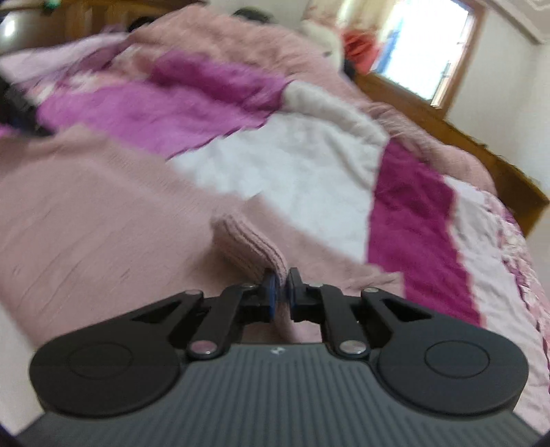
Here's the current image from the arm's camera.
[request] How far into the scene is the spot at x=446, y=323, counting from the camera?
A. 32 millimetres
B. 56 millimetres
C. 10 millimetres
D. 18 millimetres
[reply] B.
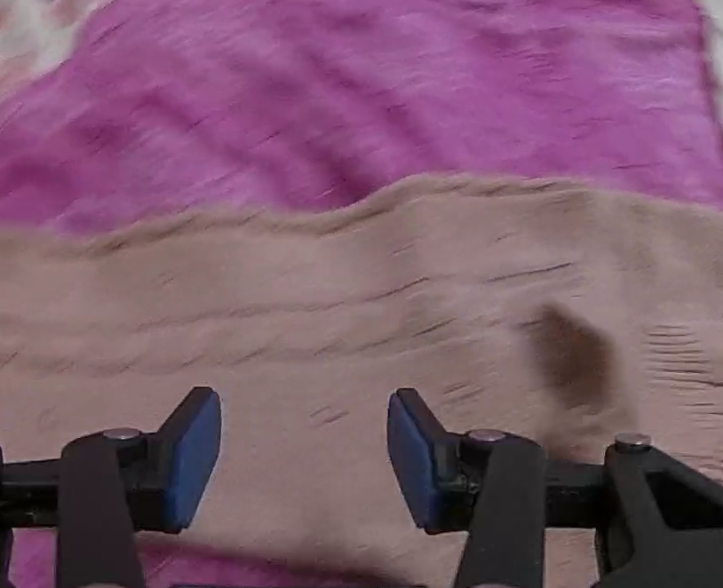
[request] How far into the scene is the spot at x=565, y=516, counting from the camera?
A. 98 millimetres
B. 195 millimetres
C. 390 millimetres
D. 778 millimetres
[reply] A.
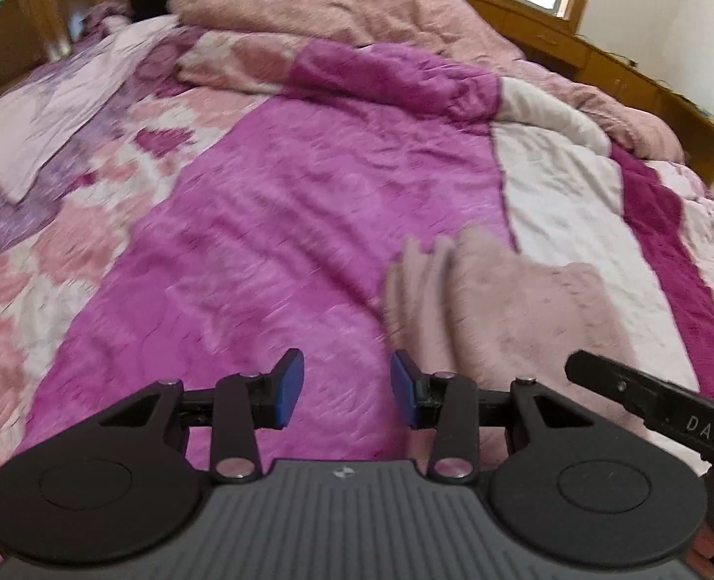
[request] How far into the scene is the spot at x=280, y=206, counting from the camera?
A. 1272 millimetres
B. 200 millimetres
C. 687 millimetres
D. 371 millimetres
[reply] D.
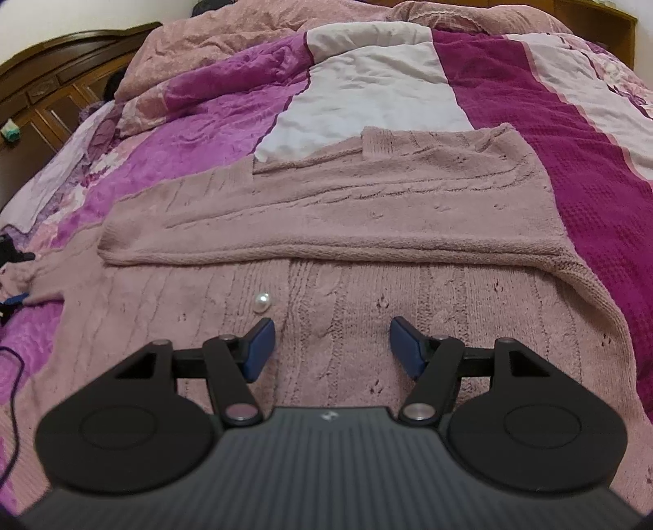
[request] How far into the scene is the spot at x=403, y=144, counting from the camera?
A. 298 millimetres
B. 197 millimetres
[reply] A.
